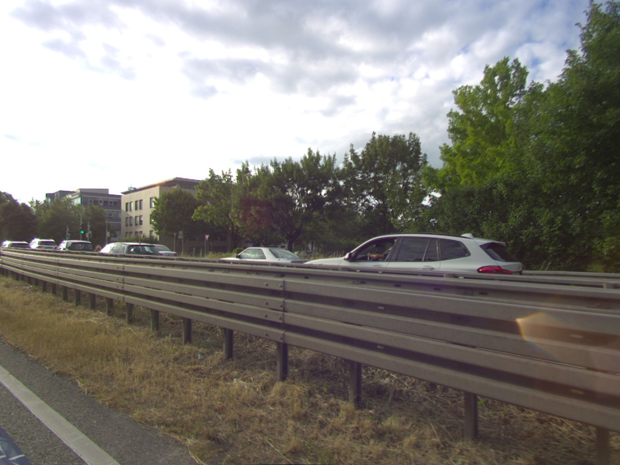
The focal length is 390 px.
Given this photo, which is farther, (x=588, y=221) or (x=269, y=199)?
(x=269, y=199)

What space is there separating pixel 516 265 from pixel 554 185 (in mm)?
13098

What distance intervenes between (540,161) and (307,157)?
2195 centimetres

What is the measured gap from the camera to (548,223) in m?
16.9

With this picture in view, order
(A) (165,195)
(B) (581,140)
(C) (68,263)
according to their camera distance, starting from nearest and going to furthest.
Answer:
(C) (68,263) → (B) (581,140) → (A) (165,195)

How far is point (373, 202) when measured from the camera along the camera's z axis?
113 feet

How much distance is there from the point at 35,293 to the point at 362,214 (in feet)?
81.3

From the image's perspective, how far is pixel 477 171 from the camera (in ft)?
72.0

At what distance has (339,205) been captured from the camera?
33.2m

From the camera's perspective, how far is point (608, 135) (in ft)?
46.8

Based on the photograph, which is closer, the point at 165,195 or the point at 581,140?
the point at 581,140

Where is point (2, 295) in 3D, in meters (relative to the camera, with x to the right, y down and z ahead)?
(-7.86, 1.57, 9.52)

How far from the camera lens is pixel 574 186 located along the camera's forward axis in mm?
16744

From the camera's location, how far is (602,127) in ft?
48.3

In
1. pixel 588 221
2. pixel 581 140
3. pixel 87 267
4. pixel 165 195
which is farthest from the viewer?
pixel 165 195

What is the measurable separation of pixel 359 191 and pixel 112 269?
2682cm

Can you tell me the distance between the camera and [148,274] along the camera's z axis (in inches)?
233

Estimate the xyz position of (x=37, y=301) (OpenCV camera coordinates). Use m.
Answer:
(-6.65, 1.64, 9.13)

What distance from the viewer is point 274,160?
34.9 meters

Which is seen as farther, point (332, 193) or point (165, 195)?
point (165, 195)

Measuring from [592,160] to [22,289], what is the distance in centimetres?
2005

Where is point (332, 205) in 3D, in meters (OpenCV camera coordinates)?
(1.93, -2.33, 33.98)

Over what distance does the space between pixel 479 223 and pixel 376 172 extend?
537 inches
